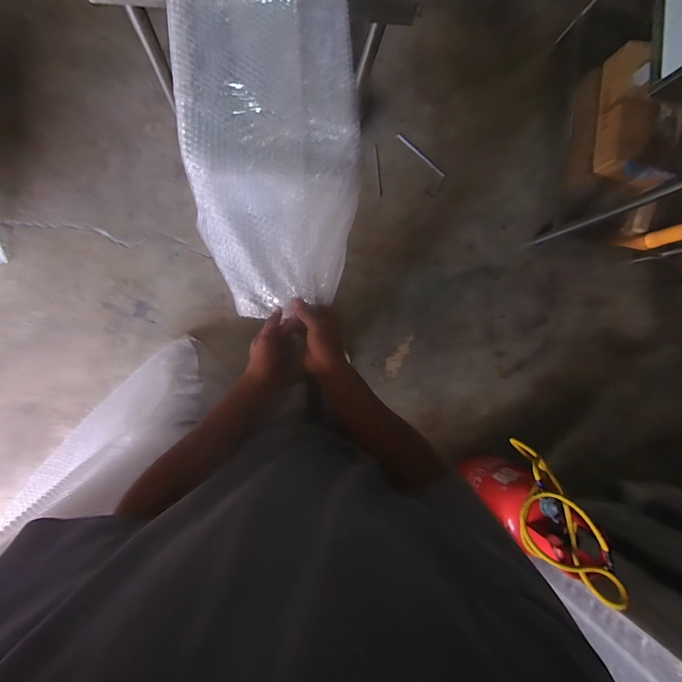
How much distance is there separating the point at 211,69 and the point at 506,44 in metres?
1.714

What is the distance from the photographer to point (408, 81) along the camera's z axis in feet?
5.113

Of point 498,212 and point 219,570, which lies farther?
point 498,212

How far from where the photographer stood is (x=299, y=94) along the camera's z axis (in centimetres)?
56.2

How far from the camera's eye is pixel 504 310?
1652 millimetres

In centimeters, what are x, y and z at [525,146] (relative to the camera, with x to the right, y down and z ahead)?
(91.2, -96.2, 159.5)

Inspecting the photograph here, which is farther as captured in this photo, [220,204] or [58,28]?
[58,28]

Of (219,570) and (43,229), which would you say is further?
(43,229)

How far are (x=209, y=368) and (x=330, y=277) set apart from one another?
3.633 ft

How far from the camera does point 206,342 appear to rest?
146.6cm

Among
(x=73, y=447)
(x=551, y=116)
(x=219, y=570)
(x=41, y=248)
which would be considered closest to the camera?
(x=219, y=570)

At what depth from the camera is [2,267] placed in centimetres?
125.6

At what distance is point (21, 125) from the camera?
1321 mm

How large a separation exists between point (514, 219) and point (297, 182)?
1.502 meters

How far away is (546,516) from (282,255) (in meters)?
1.261

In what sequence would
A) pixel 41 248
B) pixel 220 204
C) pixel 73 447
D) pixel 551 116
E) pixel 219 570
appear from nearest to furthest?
pixel 219 570
pixel 220 204
pixel 73 447
pixel 41 248
pixel 551 116

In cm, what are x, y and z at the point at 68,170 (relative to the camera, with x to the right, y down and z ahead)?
(-113.3, -71.1, 134.7)

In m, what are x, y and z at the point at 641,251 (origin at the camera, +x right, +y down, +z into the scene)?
(1.665, -0.494, 1.790)

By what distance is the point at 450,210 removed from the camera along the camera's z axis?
5.453ft

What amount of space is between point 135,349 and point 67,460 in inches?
21.00

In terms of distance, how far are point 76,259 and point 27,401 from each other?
60.2 cm

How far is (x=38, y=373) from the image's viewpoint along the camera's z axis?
1.292 metres

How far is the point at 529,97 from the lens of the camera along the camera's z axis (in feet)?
5.121
